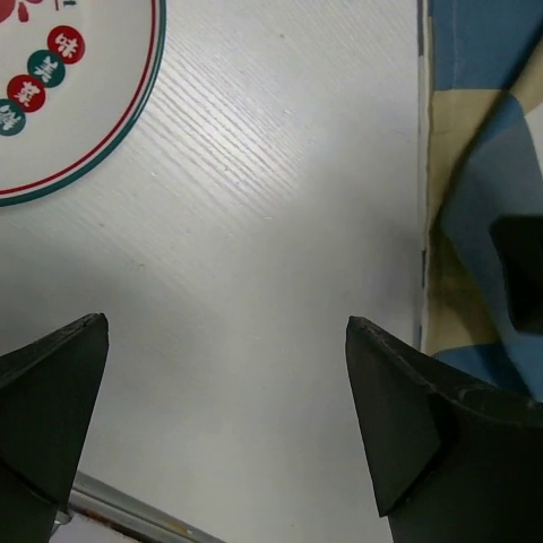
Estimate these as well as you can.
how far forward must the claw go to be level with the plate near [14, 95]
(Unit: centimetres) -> 13.7 cm in the pointing direction.
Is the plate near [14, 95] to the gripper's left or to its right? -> Going by the photo, left.
